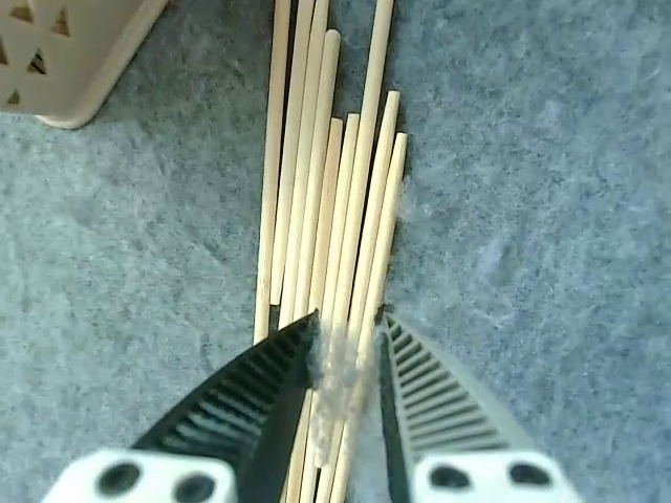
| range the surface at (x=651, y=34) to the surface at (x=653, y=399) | 12.2 cm |
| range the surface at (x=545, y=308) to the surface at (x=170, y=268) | 14.7 cm |
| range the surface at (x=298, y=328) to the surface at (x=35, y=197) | 15.2 cm |
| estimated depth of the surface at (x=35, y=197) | 20.7 cm |
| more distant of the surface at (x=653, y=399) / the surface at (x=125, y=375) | The surface at (x=125, y=375) |
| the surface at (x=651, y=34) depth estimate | 15.0 cm |
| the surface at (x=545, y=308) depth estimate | 16.8 cm |
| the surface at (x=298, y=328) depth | 12.6 cm |
